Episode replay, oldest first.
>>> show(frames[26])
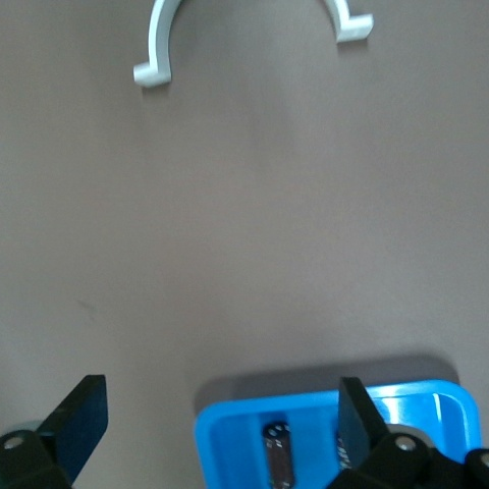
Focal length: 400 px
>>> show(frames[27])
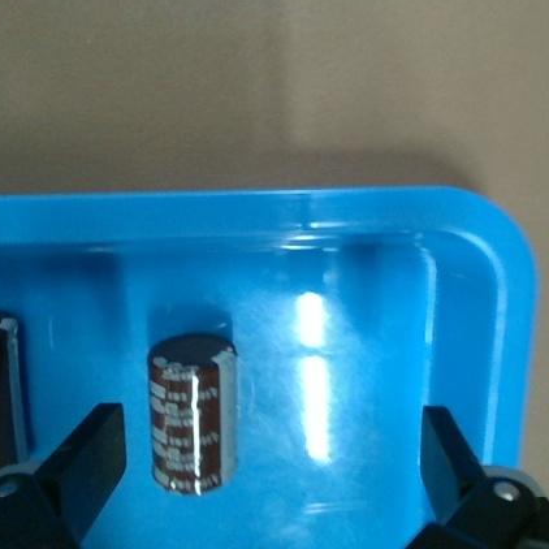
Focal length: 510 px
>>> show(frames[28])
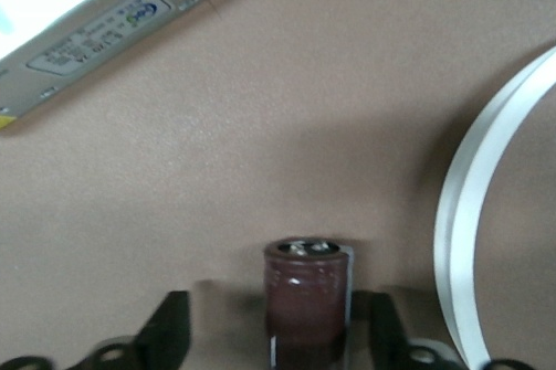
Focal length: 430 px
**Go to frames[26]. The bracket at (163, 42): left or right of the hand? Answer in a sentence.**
To center on the bracket at (163, 42), the arm must translate left.

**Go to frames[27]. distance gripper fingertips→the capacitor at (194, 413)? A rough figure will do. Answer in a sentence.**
Measured at the fingertips, my distance to the capacitor at (194, 413) is 0.03 metres.

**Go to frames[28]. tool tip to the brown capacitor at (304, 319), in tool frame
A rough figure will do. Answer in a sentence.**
Expressed in the hand's own frame, the displacement to the brown capacitor at (304, 319) is 0.01 metres right, 0.02 metres up and 0.04 metres back.

